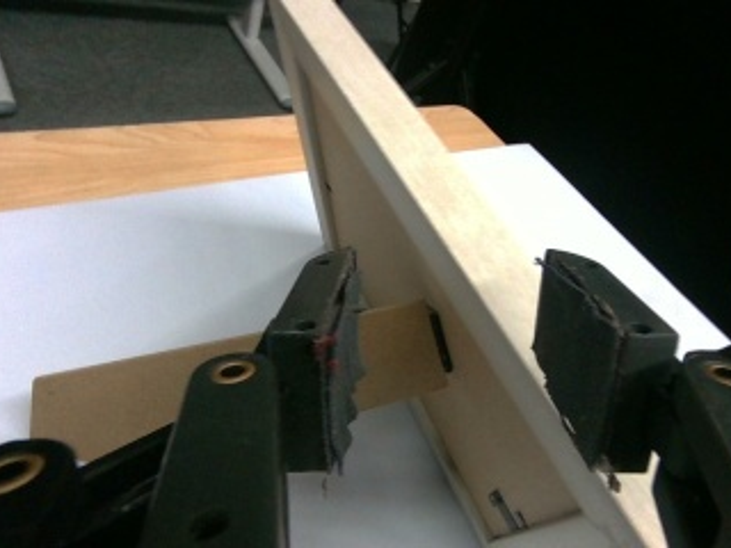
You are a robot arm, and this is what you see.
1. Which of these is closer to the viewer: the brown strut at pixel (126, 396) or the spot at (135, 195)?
brown strut at pixel (126, 396)
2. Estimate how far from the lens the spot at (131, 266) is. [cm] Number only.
32
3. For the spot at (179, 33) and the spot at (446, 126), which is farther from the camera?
spot at (179, 33)
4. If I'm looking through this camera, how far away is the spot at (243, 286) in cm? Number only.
33
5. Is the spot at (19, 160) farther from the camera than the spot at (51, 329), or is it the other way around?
spot at (19, 160)
